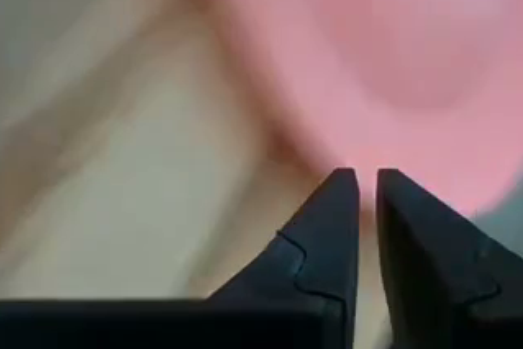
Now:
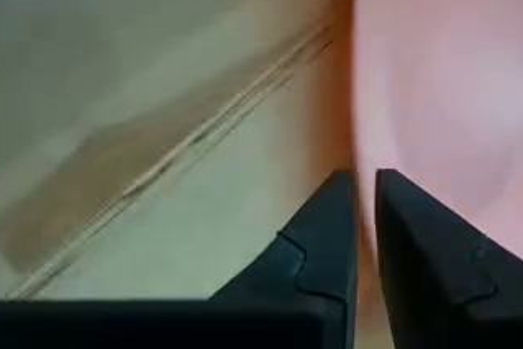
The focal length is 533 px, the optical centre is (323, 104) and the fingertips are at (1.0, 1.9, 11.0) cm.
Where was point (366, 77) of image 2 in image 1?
[271, 18]
